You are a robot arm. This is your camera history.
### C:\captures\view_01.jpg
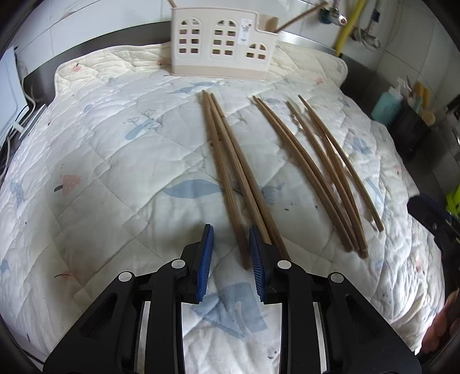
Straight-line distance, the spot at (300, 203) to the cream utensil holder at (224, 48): 283mm.
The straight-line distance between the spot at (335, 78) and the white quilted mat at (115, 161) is 541mm.
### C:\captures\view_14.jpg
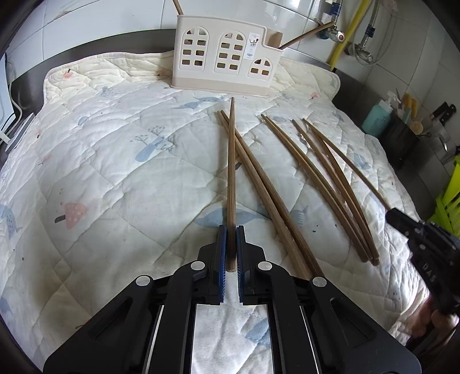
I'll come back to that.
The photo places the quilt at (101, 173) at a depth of 136mm.
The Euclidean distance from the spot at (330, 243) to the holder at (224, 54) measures 308mm.
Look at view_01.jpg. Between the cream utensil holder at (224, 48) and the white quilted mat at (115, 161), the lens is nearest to the white quilted mat.
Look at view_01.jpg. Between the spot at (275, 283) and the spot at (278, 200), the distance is 86mm.
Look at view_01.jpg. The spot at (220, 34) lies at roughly 218mm from the camera.
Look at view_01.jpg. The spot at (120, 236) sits 111mm from the camera.
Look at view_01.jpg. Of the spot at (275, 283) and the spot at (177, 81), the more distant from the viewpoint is the spot at (177, 81).
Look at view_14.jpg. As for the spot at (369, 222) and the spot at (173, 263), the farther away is the spot at (369, 222).
